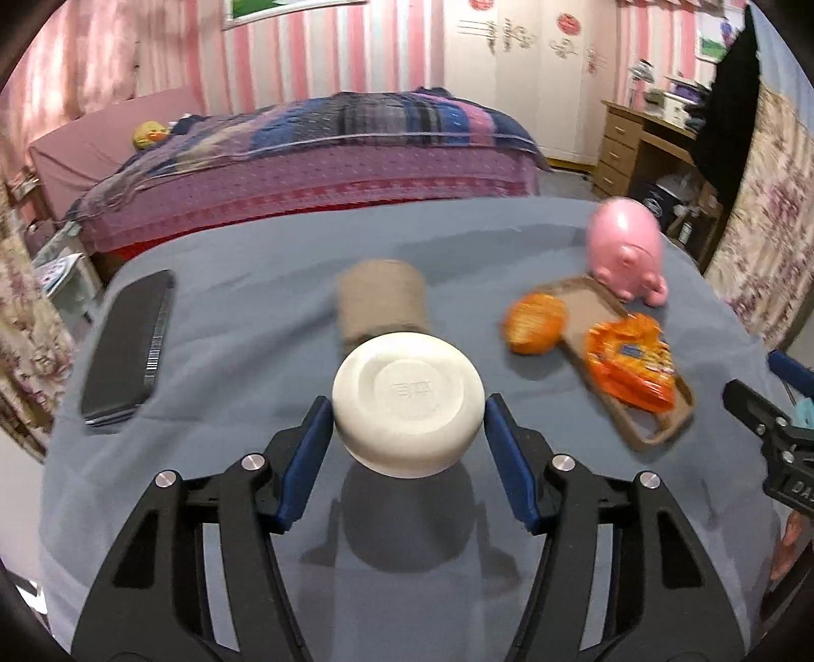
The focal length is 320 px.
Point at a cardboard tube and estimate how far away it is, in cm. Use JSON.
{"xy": [381, 303], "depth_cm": 17.3}
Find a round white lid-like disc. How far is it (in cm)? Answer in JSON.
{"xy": [407, 395], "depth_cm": 11.1}
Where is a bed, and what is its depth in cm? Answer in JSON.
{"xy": [315, 153], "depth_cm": 88.2}
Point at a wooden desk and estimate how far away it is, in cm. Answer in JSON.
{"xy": [646, 148], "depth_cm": 128.3}
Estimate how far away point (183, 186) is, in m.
0.85
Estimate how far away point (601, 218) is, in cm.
22.2
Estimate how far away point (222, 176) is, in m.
0.87
